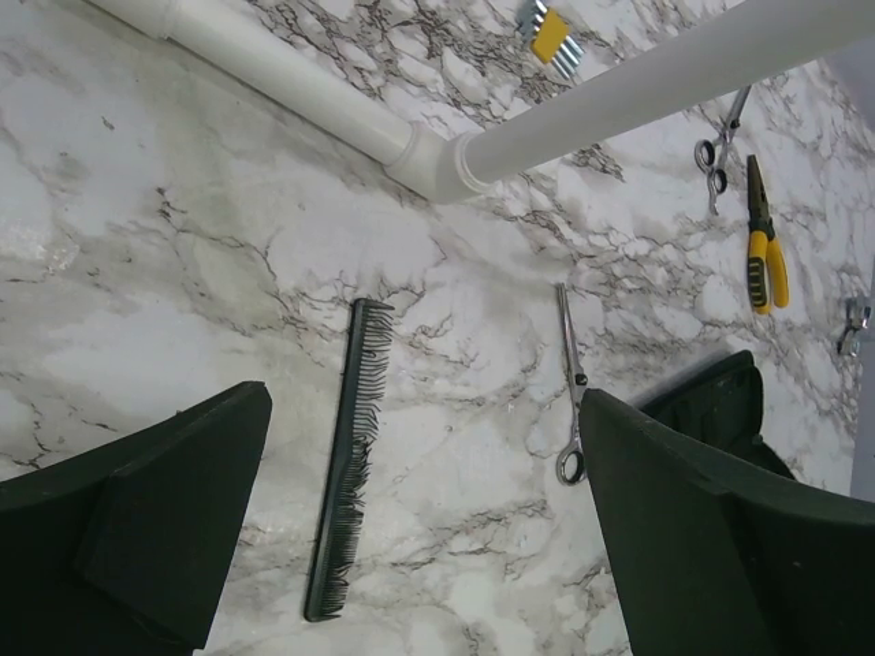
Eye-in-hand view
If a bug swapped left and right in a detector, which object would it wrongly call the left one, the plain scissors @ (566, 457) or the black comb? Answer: the plain scissors
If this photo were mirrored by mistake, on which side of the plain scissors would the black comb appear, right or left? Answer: right
